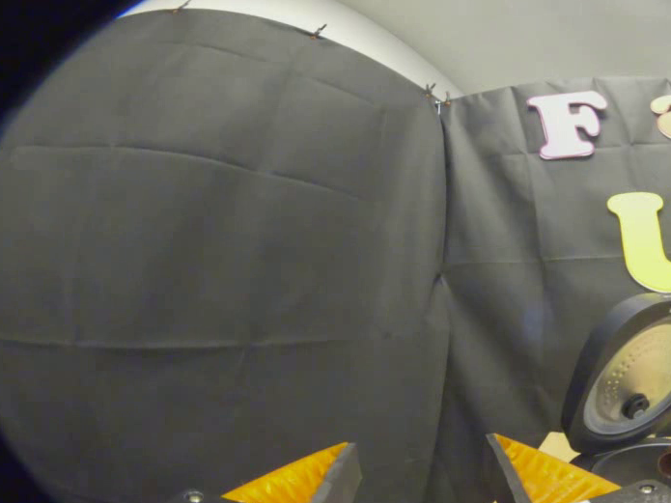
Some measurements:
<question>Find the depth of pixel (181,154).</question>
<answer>58 centimeters</answer>
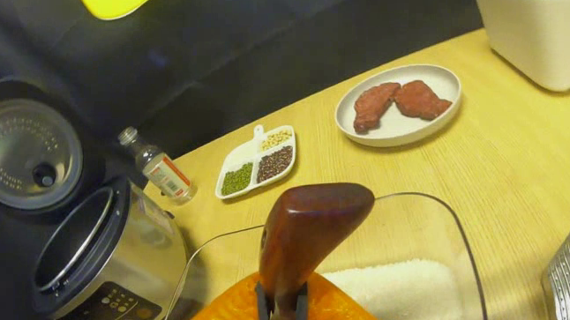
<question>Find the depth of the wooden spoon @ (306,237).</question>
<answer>8 centimeters</answer>
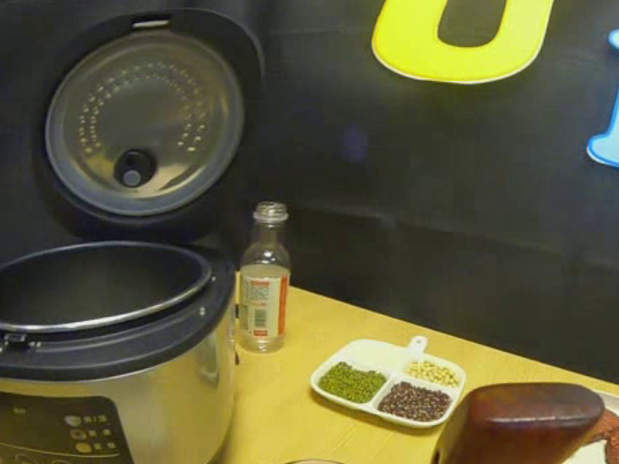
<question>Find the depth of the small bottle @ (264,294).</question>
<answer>54 centimeters</answer>
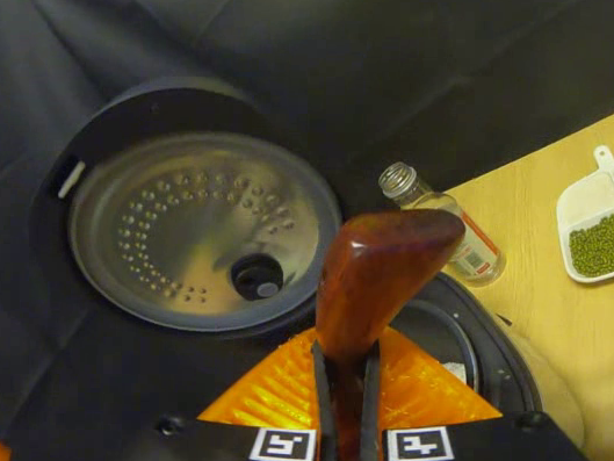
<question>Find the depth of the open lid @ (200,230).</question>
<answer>30 centimeters</answer>
